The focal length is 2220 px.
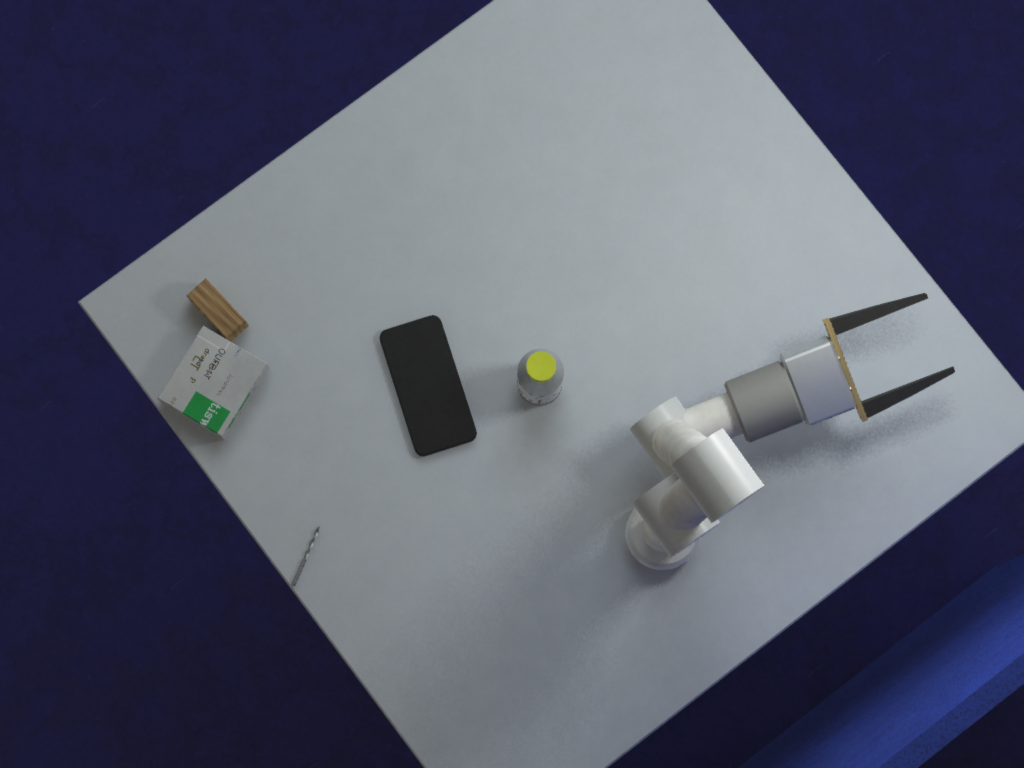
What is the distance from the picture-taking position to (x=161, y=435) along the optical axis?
2998mm

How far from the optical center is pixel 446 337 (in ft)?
7.689

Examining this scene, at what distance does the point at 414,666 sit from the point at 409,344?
1.107 ft

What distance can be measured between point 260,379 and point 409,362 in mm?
158

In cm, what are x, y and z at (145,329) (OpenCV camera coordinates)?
(-38.9, -5.8, 235.1)

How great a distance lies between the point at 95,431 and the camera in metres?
2.998

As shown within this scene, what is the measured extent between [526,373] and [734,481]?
360mm

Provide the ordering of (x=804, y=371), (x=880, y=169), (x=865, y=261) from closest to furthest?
1. (x=804, y=371)
2. (x=865, y=261)
3. (x=880, y=169)

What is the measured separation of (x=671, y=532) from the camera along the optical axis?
209.7 cm

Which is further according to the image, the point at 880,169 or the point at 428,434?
the point at 880,169

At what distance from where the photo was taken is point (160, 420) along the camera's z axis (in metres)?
3.001

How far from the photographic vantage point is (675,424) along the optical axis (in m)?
2.191

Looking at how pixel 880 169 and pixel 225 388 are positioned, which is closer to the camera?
pixel 225 388

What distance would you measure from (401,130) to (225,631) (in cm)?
86.8

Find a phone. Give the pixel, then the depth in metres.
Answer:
(428, 385), 2.333 metres

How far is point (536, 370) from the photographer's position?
2236mm

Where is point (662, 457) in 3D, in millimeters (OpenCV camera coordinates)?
(148, 72, 2178)

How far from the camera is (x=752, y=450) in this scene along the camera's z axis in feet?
7.649
